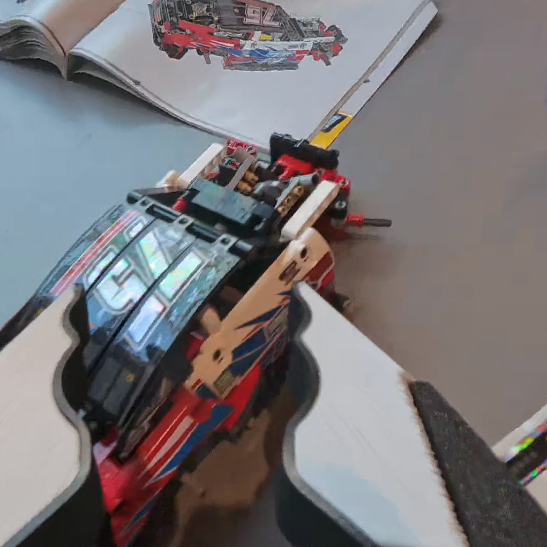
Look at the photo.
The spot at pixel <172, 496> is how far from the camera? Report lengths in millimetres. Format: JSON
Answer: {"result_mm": 190}
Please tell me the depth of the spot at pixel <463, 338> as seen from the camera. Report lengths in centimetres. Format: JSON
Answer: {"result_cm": 23.1}
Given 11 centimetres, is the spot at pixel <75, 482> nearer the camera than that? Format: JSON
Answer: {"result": true}
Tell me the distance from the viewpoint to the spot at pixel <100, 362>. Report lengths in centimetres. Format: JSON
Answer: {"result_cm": 16.1}
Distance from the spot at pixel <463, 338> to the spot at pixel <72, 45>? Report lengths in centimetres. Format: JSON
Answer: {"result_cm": 39.4}
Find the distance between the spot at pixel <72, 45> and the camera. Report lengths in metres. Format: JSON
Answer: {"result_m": 0.388}
